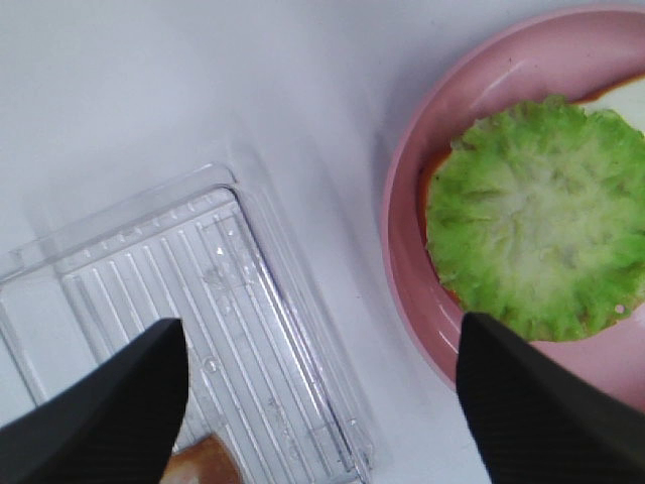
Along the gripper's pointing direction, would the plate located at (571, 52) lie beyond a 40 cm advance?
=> no
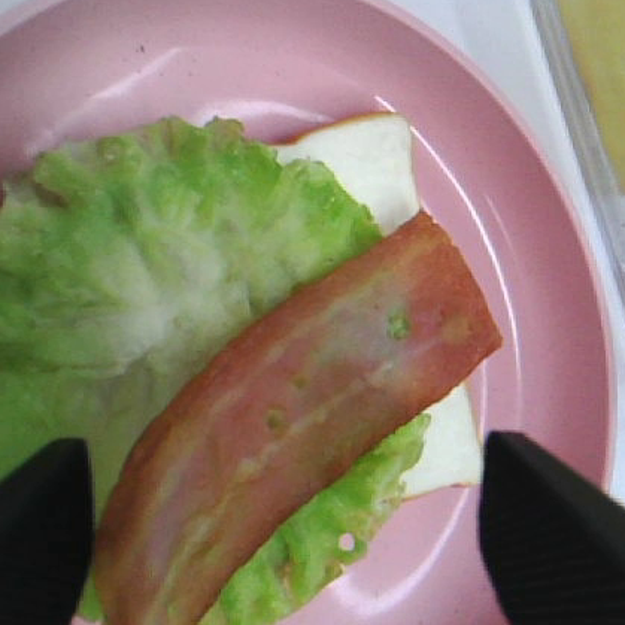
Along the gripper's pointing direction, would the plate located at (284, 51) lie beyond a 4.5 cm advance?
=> yes
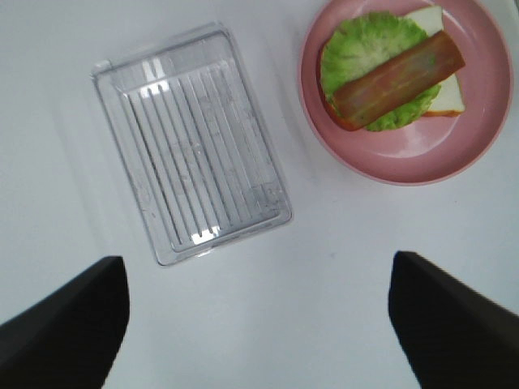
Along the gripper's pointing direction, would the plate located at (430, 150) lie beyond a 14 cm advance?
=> yes
